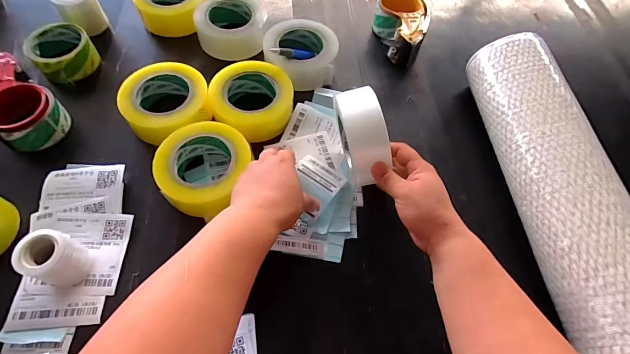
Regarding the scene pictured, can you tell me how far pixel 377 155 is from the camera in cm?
40.2

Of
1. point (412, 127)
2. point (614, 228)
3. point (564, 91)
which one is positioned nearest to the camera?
point (614, 228)

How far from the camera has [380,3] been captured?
0.623 meters

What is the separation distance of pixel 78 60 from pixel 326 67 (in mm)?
398

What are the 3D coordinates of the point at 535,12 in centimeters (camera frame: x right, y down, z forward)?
(45.8, -34.1, 71.3)

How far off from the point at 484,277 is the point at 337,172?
0.233 metres

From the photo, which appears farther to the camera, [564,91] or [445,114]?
[445,114]

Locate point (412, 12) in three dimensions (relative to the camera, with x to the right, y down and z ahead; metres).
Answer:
(0.171, -0.288, 0.603)

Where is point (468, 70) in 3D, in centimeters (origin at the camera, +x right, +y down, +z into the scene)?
(25.0, -17.4, 56.0)

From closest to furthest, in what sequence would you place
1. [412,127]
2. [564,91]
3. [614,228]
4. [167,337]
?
[167,337] → [614,228] → [564,91] → [412,127]

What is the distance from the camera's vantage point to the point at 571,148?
16.54 inches

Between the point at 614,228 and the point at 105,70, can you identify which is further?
the point at 105,70

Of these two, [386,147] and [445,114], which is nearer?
[386,147]

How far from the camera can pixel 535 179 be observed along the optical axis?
42.7 cm

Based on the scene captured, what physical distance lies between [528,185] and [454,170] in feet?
0.358

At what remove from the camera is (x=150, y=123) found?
0.480 m

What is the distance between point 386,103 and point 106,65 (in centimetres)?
48.0

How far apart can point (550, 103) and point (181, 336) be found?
503 mm

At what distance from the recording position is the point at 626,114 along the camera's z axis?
1.996 ft

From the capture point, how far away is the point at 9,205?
436 mm

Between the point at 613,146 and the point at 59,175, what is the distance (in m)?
0.889

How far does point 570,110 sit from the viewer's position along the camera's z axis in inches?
17.46

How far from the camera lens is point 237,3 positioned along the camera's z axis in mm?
616
